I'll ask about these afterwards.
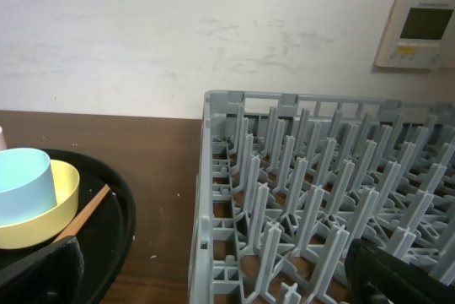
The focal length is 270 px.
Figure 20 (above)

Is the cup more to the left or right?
Left.
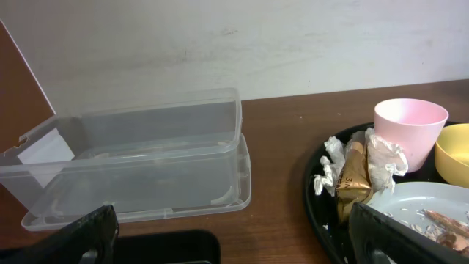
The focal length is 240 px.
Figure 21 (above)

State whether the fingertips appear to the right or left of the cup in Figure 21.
Left.
